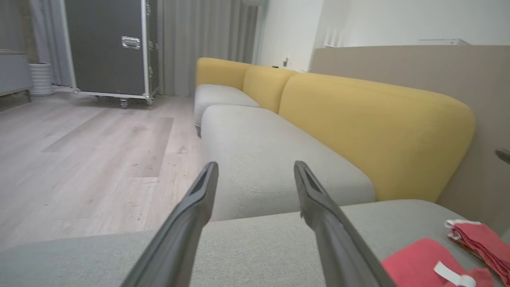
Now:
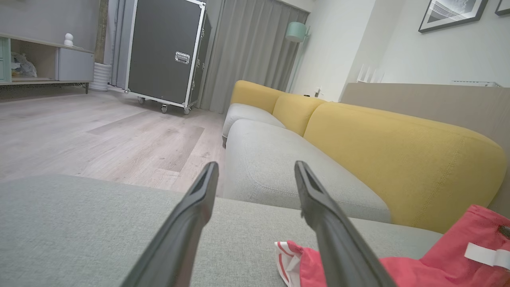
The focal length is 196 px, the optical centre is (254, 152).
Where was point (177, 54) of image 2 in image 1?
[124, 39]
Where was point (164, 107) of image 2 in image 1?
[123, 101]
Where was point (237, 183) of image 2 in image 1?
[222, 189]
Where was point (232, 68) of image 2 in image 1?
[190, 44]
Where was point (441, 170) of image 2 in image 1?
[417, 140]
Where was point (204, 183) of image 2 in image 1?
on the gripper
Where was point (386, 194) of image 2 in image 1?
[367, 167]
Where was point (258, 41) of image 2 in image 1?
[213, 10]
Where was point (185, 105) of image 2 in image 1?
[146, 96]
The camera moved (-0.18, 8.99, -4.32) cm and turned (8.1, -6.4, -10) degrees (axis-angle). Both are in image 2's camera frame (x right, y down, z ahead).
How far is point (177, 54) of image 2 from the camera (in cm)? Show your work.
Same point in image 1: (124, 39)
Lens distortion: small
Corrected for the turn = (124, 39) rotated by (-8.1, 6.4, 10) degrees = (177, 62)
Shift in y = 62 - 54 = 8 px, too small to triangulate
Estimated depth ~ 220.1 cm
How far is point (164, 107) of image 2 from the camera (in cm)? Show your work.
Same point in image 1: (123, 101)
Lens distortion: small
Corrected for the turn = (123, 101) rotated by (-8.1, 6.4, 10) degrees = (163, 114)
Shift in y = 114 - 107 = 7 px, too small to triangulate
Estimated depth ~ 238.6 cm
